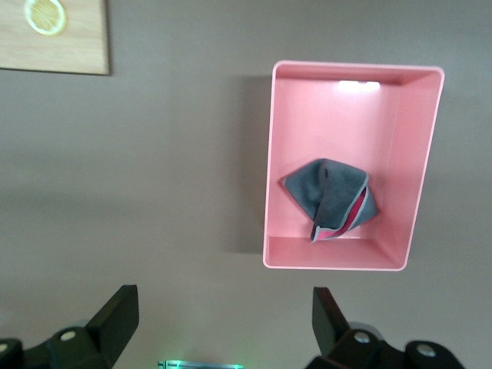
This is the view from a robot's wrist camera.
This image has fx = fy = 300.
the grey cloth at (x=327, y=187) width (real) = 0.130 m
the grey cloth at (x=327, y=187) / the wooden board at (x=78, y=50) distance = 0.479 m
